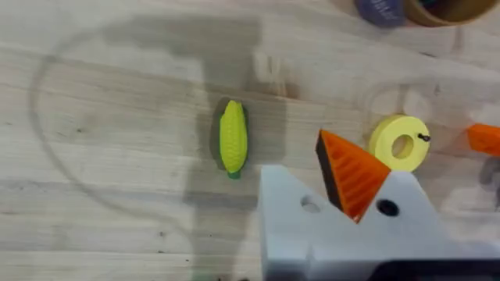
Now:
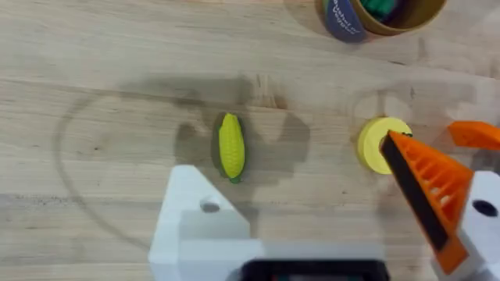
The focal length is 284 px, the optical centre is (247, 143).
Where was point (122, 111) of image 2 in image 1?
[109, 89]
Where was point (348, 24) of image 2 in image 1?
[386, 7]
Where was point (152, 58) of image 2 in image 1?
[147, 27]
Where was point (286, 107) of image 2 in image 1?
[297, 96]
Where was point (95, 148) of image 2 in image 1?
[78, 130]
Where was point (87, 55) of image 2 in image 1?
[68, 17]
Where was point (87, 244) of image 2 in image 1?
[69, 232]
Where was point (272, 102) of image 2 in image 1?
[282, 90]
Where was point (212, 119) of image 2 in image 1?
[214, 105]
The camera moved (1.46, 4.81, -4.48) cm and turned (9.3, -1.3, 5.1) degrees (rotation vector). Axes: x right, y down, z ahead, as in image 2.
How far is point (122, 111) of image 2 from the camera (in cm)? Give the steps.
Same point in image 1: (109, 89)
Lens distortion: small
Corrected for the turn = (109, 89) rotated by (-9.3, 1.3, -5.1) degrees = (117, 148)
Parallax in y = 148 - 111 = 37 px
Pixels from centre = 148 - 143 = 5 px
Depth = (focal length · move down - pixels from centre · move ahead) / parallax = (284 · 4.81 - 5 · (-4.48)) / 37 = (1366.04 - (-22.4)) / 37 = 1388.44 / 37 = 37.5 cm
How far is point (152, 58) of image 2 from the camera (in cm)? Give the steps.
Same point in image 1: (147, 27)
Lens distortion: small
Corrected for the turn = (147, 27) rotated by (-9.3, 1.3, -5.1) degrees = (151, 87)
Parallax in y = 87 - 58 = 29 px
Pixels from centre = 87 - 143 = -56 px
Depth = (focal length · move down - pixels from centre · move ahead) / parallax = (284 · 4.81 - (-56) · (-4.48)) / 29 = (1366.04 - 250.88) / 29 = 1115.16 / 29 = 38.5 cm
